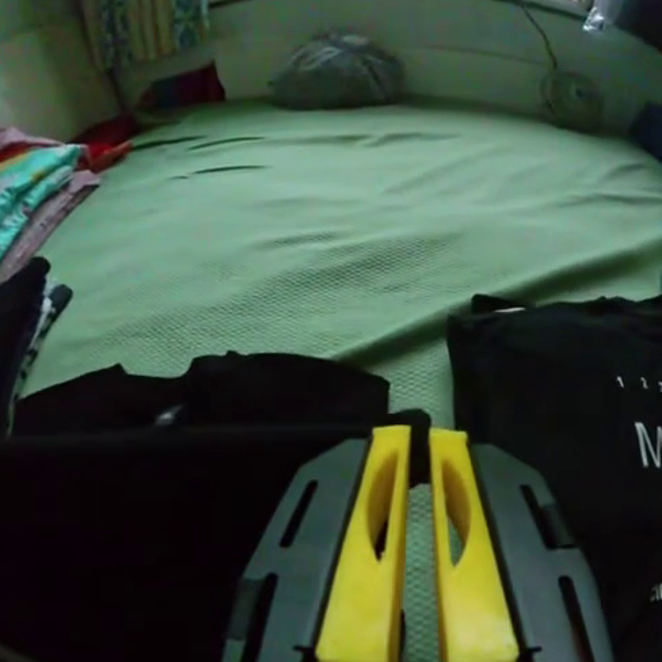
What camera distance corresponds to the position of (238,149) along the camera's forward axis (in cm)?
101.2

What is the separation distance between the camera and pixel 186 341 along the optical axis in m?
0.492

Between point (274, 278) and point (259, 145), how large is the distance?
0.645 metres

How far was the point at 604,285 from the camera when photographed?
1.564ft

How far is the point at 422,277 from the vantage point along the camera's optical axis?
0.529m

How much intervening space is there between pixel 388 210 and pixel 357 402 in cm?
40.9

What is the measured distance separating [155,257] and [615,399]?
2.296 feet

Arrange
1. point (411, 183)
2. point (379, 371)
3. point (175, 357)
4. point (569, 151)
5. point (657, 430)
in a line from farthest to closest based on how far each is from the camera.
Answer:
point (569, 151), point (411, 183), point (175, 357), point (379, 371), point (657, 430)

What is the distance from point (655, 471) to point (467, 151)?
898mm

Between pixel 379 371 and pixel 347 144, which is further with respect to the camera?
pixel 347 144

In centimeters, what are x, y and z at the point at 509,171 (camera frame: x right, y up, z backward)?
(38.5, 39.5, -81.0)

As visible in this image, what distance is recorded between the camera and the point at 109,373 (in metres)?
0.462

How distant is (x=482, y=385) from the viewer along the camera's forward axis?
1.073ft

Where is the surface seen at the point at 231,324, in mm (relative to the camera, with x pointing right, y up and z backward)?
(-129, 12, -502)

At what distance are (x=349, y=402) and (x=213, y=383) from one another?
0.151 m

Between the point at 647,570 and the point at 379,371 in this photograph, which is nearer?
the point at 647,570

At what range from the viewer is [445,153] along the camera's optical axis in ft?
2.942

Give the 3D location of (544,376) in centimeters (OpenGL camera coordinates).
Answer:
(19.1, -3.3, -30.5)

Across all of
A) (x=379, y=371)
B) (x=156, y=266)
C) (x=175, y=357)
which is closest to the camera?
(x=379, y=371)

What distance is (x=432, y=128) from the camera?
41.61 inches

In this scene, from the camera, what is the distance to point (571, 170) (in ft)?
2.742

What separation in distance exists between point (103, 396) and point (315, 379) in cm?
26.7

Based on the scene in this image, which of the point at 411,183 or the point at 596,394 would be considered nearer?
the point at 596,394
